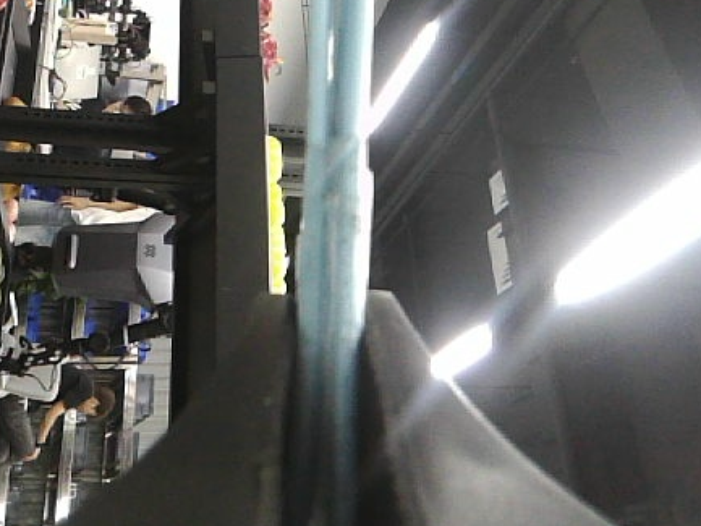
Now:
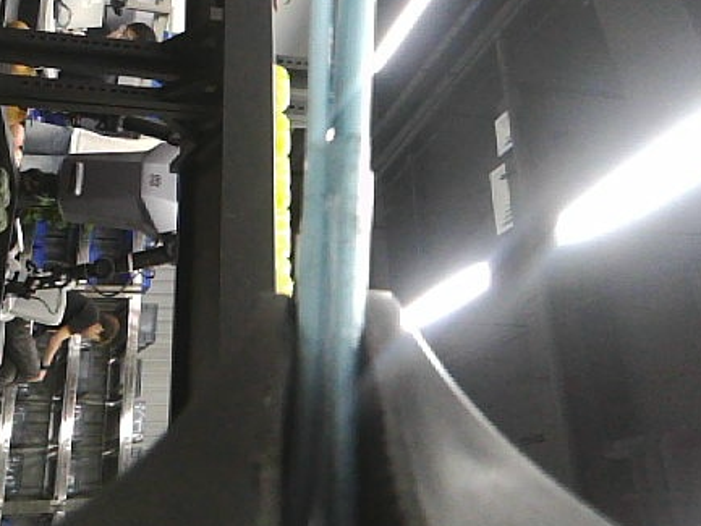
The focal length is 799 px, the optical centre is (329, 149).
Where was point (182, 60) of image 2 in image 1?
[175, 133]
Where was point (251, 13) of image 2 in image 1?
[243, 86]
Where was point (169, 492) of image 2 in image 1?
on the gripper
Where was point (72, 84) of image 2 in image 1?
[66, 160]
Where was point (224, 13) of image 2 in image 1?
[216, 86]
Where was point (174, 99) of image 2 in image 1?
[168, 171]
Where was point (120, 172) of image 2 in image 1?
[115, 243]
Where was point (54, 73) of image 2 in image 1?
[48, 149]
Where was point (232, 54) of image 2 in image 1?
[225, 126]
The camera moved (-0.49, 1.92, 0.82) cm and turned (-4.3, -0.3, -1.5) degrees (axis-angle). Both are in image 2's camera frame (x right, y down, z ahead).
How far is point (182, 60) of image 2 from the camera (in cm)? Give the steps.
In image 1: (175, 133)
Lens distortion: small
Without the rotation = (175, 133) rotated by (4.3, 0.3, 1.5) degrees = (180, 69)
Shift in y = 69 − 60 = 9 px, too small to triangulate
Depth by eye ≈ 202.3 cm
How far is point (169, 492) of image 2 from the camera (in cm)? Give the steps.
In image 1: it moves with the camera, so can't triangulate
Depth by eye ≈ 6.8 cm
